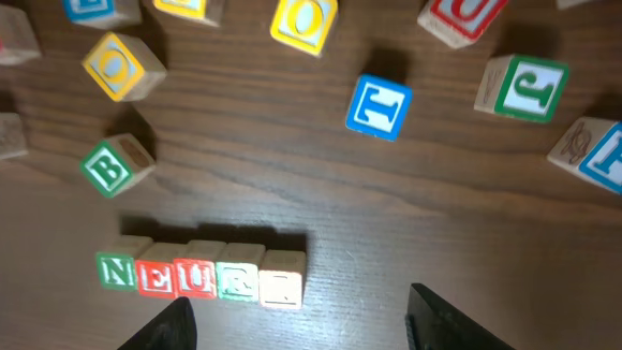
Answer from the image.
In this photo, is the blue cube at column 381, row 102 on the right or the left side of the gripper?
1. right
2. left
1
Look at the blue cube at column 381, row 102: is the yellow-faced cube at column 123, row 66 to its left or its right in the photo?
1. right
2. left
2
